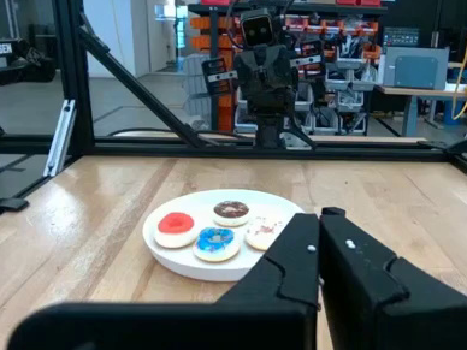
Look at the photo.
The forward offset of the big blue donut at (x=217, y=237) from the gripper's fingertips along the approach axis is 27.9 cm.
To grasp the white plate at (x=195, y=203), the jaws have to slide left.
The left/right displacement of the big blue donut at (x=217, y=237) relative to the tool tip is 8.1 cm left.
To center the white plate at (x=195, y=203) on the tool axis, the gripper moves 12.3 cm left and 18.5 cm down.
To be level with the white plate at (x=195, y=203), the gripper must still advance 36.5 cm.
